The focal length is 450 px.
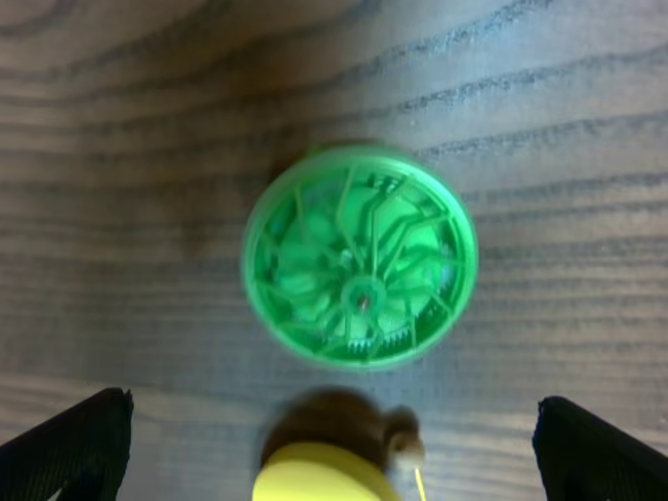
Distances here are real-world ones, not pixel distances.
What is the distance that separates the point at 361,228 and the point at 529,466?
0.111m

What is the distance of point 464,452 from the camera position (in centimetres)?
14.7

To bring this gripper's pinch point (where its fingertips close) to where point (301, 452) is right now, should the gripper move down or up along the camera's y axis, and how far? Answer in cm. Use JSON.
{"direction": "down", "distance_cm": 2.6}

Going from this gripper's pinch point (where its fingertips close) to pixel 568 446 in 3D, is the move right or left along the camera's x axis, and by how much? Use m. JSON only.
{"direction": "right", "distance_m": 0.044}

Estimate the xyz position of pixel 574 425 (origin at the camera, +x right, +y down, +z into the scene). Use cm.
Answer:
(4.4, 3.2, 8.1)

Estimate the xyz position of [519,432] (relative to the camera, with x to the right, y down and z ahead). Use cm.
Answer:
(5.9, 5.8, 14.3)

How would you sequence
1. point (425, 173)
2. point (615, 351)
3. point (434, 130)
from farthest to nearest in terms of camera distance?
1. point (615, 351)
2. point (434, 130)
3. point (425, 173)

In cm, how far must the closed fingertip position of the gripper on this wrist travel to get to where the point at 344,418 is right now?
5.1

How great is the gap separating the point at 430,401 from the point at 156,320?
0.086 meters

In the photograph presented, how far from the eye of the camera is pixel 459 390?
13.8cm

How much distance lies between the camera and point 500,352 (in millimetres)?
133

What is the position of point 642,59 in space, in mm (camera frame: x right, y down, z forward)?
(72, -45, 104)

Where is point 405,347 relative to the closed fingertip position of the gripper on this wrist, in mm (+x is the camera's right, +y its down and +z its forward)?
(17, -12, 9)

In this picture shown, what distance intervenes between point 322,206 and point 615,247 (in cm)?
8.3

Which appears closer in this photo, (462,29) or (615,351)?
(462,29)

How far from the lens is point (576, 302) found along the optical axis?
126mm

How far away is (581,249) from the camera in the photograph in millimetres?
121

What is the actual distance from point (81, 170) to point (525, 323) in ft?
0.417

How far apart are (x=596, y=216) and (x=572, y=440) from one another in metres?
0.062

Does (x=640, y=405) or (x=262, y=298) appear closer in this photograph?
(x=262, y=298)

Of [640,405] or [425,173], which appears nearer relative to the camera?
[425,173]

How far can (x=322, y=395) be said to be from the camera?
139 millimetres

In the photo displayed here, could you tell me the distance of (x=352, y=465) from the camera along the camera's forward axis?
128mm

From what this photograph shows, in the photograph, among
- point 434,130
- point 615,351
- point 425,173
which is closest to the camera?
point 425,173

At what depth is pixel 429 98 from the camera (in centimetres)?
10.8

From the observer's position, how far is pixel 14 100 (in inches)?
4.30

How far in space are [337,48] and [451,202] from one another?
45 millimetres
